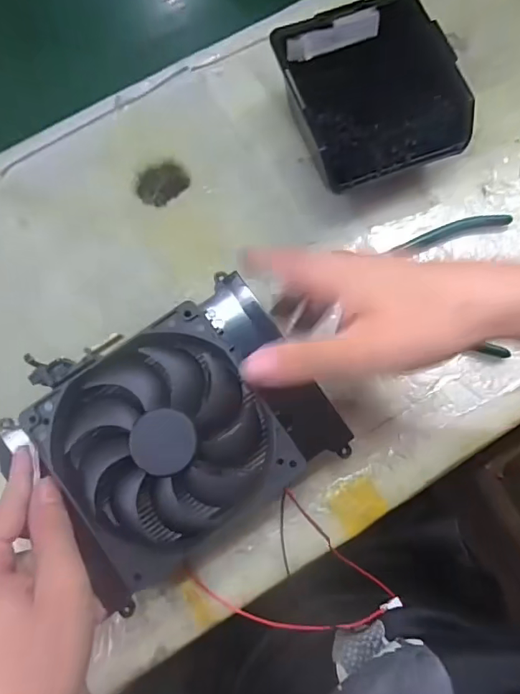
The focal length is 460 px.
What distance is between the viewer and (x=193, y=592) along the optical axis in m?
0.314

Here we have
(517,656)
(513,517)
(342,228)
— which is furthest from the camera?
(513,517)

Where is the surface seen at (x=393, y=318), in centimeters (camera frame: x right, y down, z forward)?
(6.3, -1.3, 21.6)

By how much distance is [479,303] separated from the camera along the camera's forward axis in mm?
204

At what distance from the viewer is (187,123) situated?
42.2 centimetres

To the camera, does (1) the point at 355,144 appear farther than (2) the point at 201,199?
No

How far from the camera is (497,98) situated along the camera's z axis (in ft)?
1.358

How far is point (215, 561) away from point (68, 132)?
376mm

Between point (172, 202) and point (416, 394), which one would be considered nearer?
point (416, 394)

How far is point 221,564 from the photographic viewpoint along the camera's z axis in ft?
1.038

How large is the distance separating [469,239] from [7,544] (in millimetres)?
373

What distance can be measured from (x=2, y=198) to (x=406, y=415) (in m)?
0.376

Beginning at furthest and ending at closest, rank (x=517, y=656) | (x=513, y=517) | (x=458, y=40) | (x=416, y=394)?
(x=513, y=517)
(x=458, y=40)
(x=416, y=394)
(x=517, y=656)

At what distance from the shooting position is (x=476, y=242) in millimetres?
365

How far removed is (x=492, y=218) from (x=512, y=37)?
190mm

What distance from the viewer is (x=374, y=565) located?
1.399 feet

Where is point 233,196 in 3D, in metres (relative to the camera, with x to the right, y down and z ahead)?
(-0.022, -0.127, 0.399)

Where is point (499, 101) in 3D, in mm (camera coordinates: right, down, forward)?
(211, -216, 413)

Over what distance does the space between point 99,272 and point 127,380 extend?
15.4 cm

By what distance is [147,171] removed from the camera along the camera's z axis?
1.349ft

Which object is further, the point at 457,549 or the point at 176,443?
the point at 457,549

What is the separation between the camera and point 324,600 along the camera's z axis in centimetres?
37.2

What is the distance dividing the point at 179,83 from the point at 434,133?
0.228 m
